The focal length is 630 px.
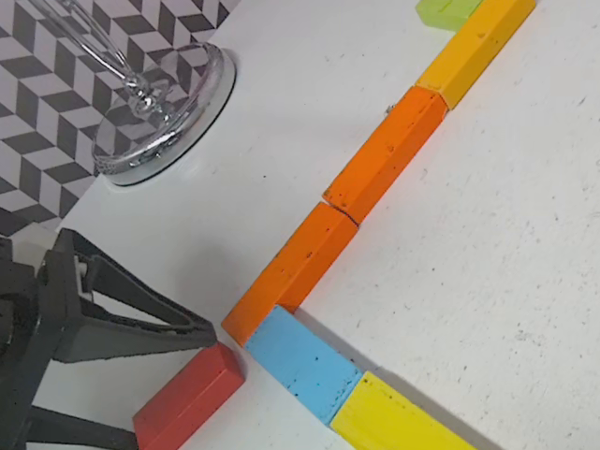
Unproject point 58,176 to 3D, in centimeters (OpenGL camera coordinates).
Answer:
(-22.7, 4.2, -71.6)

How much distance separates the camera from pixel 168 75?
647 millimetres

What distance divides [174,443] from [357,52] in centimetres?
28.9

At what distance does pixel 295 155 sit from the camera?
0.450 metres

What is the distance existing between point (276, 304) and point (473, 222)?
0.116m

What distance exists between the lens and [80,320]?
30.5 centimetres

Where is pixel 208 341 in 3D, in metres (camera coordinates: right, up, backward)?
(-0.044, -0.060, -0.361)

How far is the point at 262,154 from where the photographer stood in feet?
1.565

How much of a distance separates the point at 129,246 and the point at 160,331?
0.615ft

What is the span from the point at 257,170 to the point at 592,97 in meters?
0.239

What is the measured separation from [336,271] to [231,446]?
100 mm

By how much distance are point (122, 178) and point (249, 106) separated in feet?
0.433

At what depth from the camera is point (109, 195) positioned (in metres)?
0.605

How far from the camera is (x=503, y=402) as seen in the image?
0.243 m

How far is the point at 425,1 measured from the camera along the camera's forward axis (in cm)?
45.7

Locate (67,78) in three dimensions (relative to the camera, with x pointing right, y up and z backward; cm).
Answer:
(-21.6, 13.3, -71.4)

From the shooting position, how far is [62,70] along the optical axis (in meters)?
0.708

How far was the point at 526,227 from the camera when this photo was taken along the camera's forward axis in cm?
28.9
